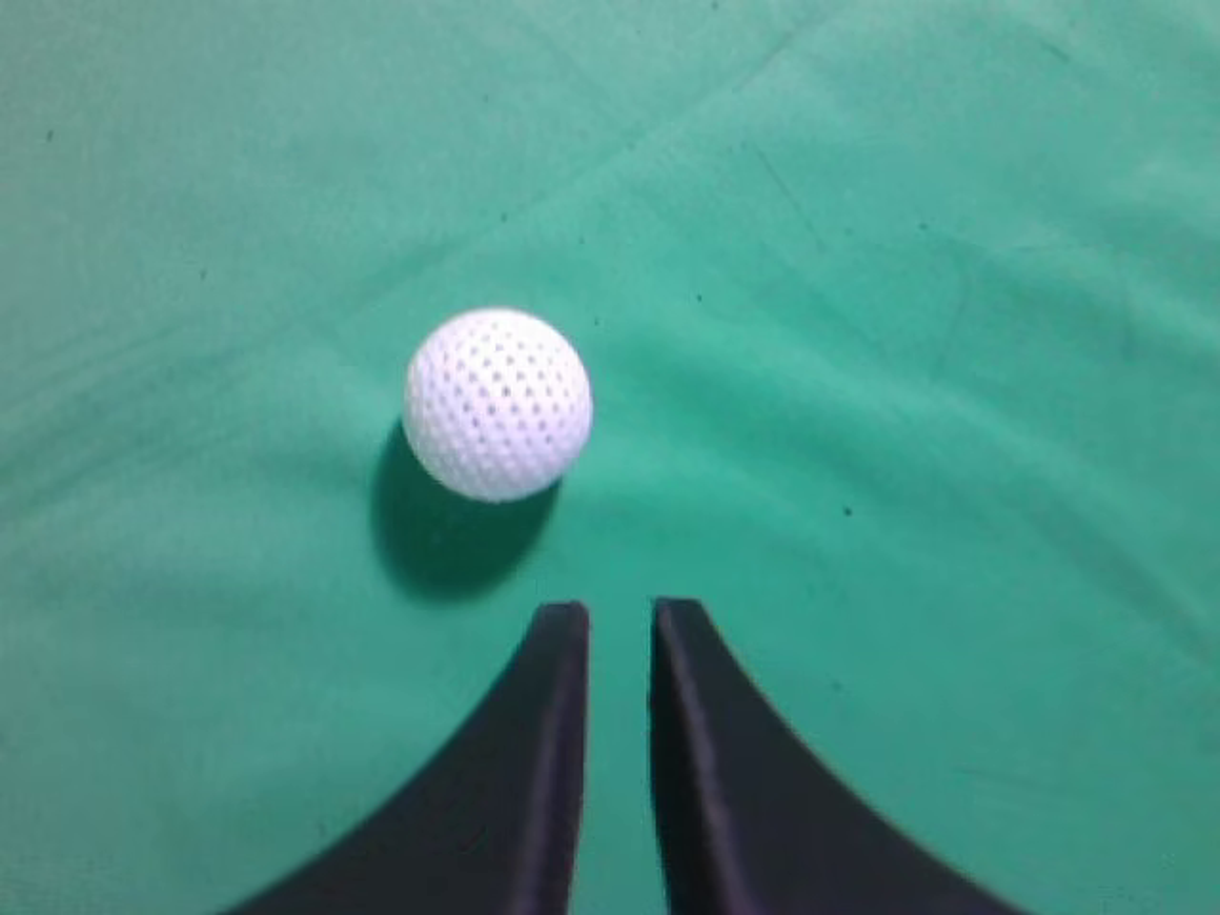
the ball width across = 3.9 cm
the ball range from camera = 18.2 cm
